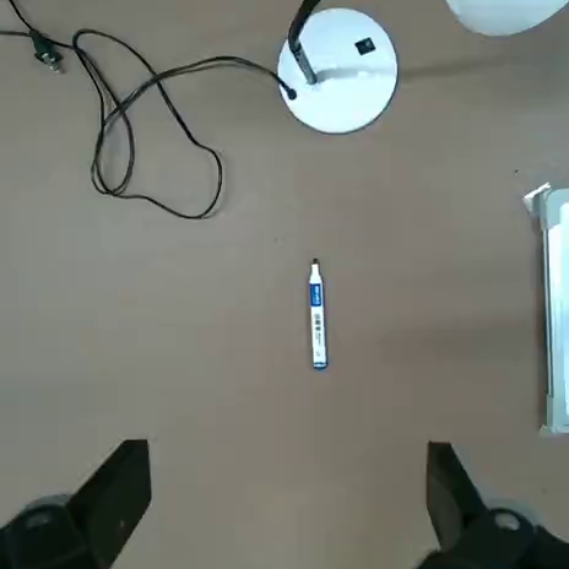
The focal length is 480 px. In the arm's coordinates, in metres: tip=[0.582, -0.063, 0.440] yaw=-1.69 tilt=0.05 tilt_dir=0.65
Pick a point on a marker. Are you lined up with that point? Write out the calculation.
Marker: pixel (315, 281)
Where the gripper would land: (328, 304)
Gap right in the image ≈ -0.015 m
Gap up in the image ≈ 0.028 m
Image right, in the arm's axes = (cos(yaw), sin(yaw)) = (cos(-1.69), sin(-1.69)) = (-0.119, -0.993)
Image up, in the arm's axes = (-sin(yaw), cos(yaw)) = (0.993, -0.119)
Move = gap right × image right + gap up × image up = -0.015 × (-0.119, -0.993) + 0.028 × (0.993, -0.119) = (0.030, 0.012) m
Target = tip + move = (0.582, -0.063) + (0.030, 0.012) = (0.612, -0.051) m
Length of the move = √(0.030² + 0.012²) = 0.032 m
Lined up (within 0.02 m)? 0.032 ≥ 0.02, so no
